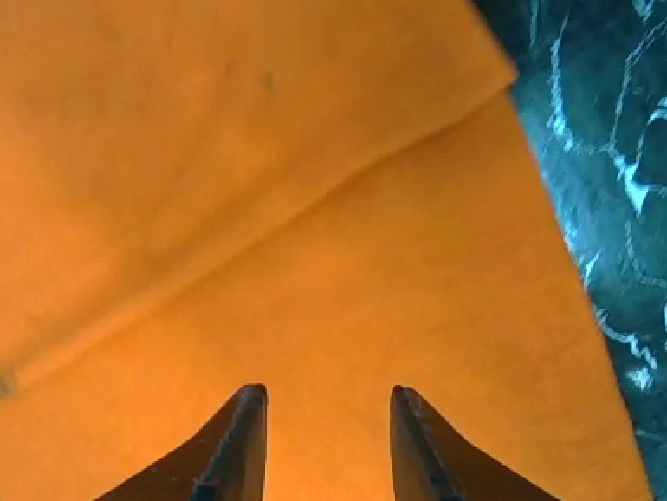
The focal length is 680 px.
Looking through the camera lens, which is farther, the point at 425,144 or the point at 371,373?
the point at 371,373

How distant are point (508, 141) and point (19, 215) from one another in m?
0.14

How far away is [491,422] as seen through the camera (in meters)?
0.21

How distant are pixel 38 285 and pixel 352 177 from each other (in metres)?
0.11

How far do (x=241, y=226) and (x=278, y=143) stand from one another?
0.03 m

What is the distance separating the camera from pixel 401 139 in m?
0.18

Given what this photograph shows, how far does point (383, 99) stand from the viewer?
0.18 metres

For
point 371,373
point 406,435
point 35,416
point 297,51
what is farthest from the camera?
point 35,416

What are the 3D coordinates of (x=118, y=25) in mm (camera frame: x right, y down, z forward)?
(-58, -60, 188)

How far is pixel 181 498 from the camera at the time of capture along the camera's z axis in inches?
3.32

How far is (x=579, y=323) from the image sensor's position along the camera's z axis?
0.19 meters

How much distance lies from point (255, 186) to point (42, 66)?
0.07 meters

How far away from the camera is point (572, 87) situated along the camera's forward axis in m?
0.18

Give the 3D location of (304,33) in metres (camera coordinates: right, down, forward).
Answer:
(-0.008, -0.055, 0.181)

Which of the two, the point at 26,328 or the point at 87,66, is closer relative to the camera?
the point at 87,66

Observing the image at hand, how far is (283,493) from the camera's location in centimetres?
22.5

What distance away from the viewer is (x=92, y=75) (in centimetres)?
19.2

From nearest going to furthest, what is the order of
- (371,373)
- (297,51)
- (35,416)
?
(297,51)
(371,373)
(35,416)

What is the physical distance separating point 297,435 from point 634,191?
12.5 cm

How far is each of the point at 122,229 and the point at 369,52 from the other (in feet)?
0.29

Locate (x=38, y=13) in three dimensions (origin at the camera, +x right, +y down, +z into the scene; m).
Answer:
(-0.081, -0.065, 0.191)

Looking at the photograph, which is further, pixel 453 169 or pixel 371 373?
pixel 371 373

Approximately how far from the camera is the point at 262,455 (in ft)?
0.46
